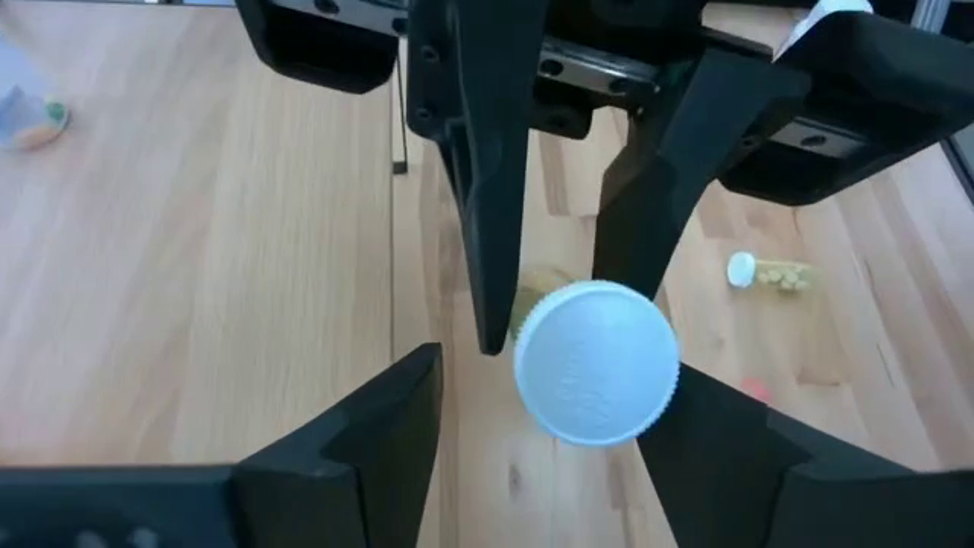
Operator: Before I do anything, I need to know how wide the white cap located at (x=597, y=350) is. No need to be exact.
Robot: 0.03 meters wide.
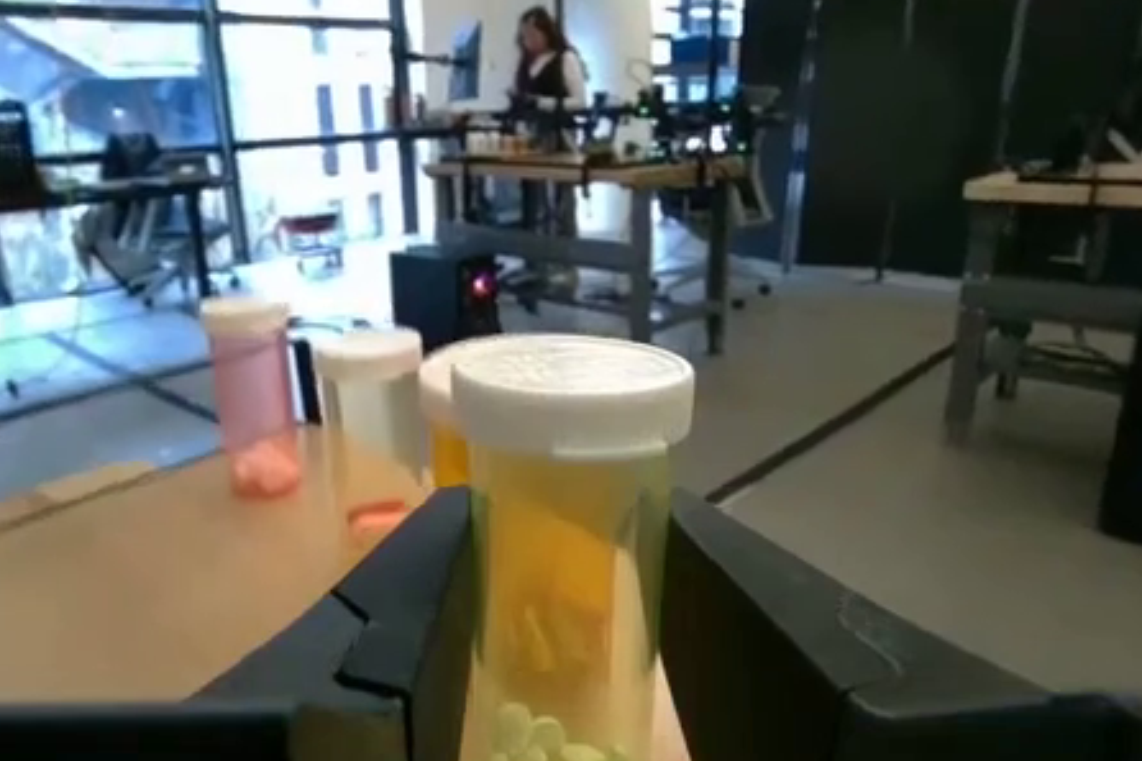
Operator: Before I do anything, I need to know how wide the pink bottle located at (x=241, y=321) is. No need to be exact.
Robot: 0.02 meters wide.
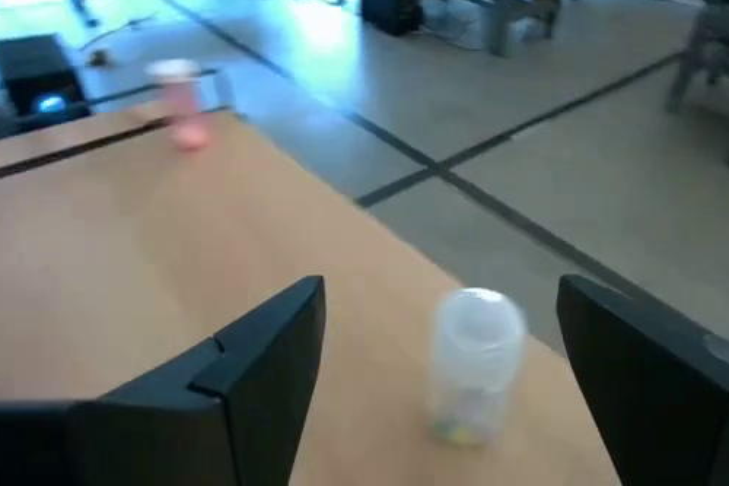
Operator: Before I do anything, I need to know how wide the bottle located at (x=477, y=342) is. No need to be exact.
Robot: 0.03 meters wide.
